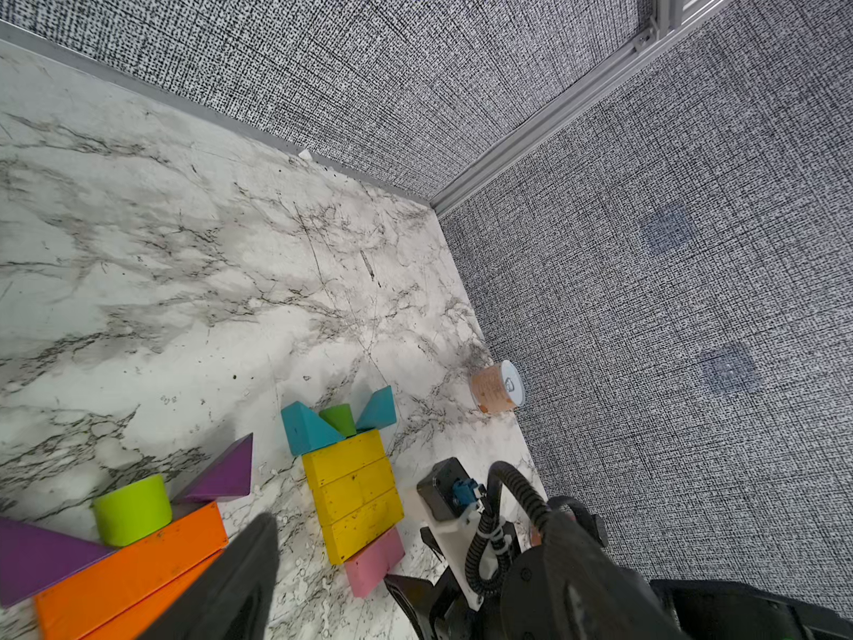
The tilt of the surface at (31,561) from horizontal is 2°.
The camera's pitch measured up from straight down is 60°.
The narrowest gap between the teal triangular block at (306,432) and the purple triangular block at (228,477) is 4.7 cm.
